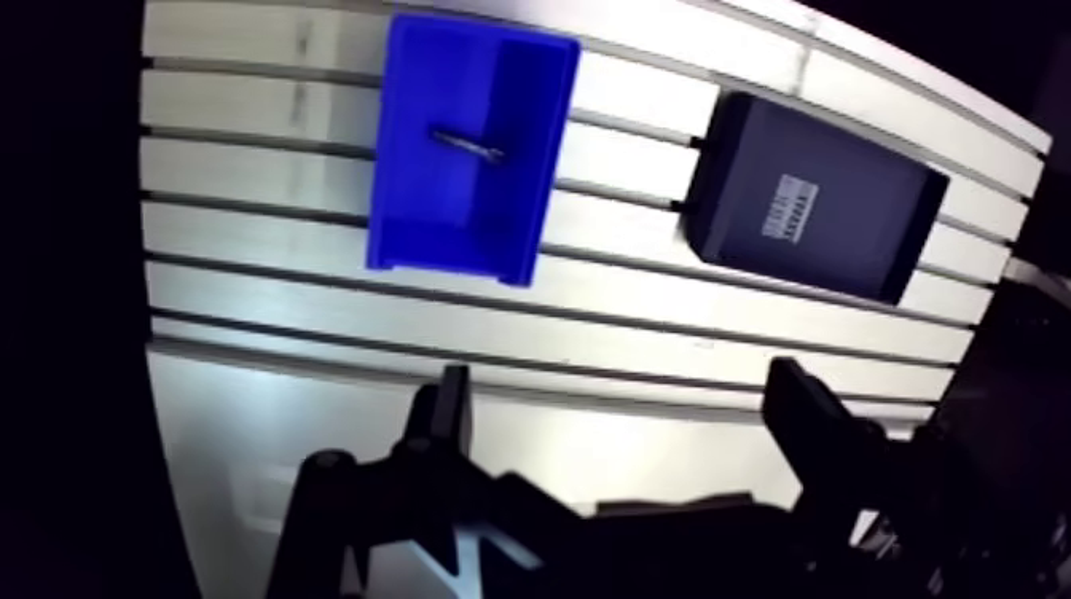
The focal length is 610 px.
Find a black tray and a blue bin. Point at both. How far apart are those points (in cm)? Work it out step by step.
Black tray: pixel (869, 239), depth ≈ 45.1 cm
Blue bin: pixel (451, 255), depth ≈ 40.7 cm
Gap in the image plane ≈ 34.2 cm
Depth gap = 45.1 - 40.7 = 4.4 cm
Straight-line distance = √(gap in the image plane² + depth gap²) = √(34.2² + 4.4²) = 34.5 cm
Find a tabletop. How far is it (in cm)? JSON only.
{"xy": [638, 311], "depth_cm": 47.4}
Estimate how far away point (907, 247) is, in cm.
44.7
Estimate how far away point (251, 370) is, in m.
0.459
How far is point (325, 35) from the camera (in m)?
0.357
